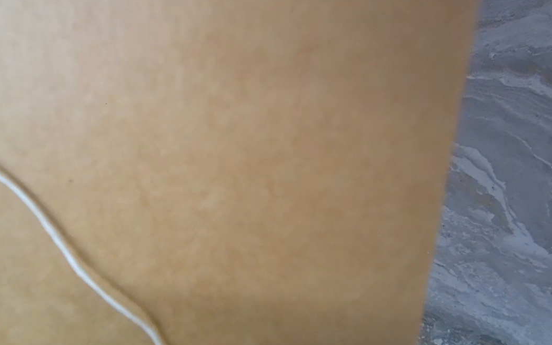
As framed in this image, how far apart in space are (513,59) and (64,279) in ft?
1.20

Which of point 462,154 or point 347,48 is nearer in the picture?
point 347,48

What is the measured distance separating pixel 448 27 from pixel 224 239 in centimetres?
4.6

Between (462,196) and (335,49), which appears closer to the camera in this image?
(335,49)

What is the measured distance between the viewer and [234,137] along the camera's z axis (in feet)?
0.20

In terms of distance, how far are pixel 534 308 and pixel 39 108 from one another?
30.5cm

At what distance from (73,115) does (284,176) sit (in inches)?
1.52

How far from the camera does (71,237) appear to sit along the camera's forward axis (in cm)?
6.4

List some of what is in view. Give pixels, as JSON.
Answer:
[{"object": "white string", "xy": [25, 198]}]

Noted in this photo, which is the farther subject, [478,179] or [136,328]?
[478,179]

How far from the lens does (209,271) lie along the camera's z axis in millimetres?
70

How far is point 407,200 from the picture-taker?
0.227 feet

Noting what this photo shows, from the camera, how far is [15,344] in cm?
7.2

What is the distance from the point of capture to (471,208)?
298mm

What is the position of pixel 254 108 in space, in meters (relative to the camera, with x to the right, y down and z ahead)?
(-0.004, -0.010, 0.060)

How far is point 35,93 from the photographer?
54 millimetres

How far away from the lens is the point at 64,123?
5.7 centimetres

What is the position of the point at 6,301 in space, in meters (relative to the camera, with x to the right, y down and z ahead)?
(-0.062, 0.028, 0.068)
